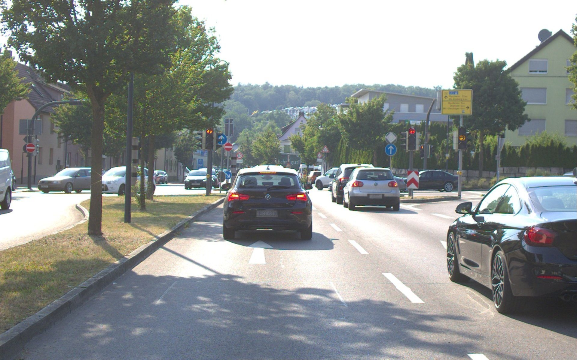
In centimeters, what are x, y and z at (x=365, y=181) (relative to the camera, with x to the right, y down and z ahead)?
(268, 15, 3481)

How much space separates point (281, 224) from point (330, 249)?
1669mm

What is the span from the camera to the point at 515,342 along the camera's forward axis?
8.87 meters

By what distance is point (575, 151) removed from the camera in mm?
78372

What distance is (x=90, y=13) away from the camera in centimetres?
1863

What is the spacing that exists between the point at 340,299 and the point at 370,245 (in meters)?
7.53

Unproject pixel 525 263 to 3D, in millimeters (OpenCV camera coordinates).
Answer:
(2270, 829, 9799)

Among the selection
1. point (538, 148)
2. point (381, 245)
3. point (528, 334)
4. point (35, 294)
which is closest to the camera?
point (528, 334)

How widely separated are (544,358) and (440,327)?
151cm

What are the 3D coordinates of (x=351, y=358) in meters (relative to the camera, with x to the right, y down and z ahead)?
(0.51, 1.42, 8.05)

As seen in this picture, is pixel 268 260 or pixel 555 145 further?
pixel 555 145

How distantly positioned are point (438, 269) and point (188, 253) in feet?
14.6

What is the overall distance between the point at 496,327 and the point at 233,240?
10870 mm

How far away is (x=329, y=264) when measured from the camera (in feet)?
50.9

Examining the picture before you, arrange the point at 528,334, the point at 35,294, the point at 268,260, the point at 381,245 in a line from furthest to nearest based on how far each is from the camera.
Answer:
the point at 381,245 > the point at 268,260 > the point at 35,294 > the point at 528,334

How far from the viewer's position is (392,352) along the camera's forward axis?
8.31 m

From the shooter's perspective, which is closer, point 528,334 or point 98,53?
point 528,334

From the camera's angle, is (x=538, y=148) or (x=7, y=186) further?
(x=538, y=148)

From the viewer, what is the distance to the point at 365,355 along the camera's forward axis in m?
8.23

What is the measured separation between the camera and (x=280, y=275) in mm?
13948

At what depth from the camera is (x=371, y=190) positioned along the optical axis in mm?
34503

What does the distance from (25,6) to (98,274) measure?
255 inches

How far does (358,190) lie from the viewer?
35.1 metres
